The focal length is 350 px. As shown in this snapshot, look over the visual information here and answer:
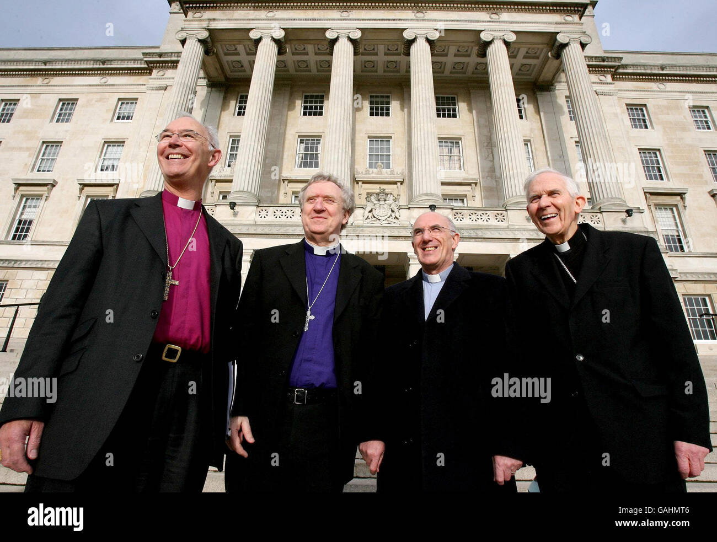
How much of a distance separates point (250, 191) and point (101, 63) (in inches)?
765

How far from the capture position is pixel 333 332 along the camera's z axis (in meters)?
2.78

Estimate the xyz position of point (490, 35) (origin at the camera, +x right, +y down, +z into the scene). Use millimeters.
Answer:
(7285, -13018, 19094)

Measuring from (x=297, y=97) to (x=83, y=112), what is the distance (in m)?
14.7

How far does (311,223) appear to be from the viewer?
10.2 ft

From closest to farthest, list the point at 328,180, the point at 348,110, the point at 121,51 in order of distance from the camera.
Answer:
the point at 328,180
the point at 348,110
the point at 121,51

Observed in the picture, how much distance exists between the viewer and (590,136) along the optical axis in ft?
55.4

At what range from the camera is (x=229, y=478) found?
8.49ft

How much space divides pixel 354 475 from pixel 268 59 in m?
20.5

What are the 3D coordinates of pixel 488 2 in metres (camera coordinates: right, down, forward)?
(7.30, -15.10, 19.47)

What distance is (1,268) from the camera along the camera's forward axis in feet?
63.1

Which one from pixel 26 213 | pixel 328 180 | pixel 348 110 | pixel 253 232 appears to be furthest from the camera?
pixel 26 213

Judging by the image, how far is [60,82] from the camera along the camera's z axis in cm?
2456

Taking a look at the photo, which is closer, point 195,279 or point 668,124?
point 195,279

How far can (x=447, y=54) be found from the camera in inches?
832

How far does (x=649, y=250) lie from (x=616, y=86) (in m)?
28.2

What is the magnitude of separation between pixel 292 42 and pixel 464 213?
48.7ft

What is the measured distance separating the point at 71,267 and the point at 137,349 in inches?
26.4

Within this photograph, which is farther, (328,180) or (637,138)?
(637,138)

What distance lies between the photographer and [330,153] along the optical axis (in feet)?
53.8

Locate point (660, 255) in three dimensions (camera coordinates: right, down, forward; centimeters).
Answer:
(225, -12, 258)

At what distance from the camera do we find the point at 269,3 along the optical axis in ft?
65.6

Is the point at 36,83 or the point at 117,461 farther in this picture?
the point at 36,83
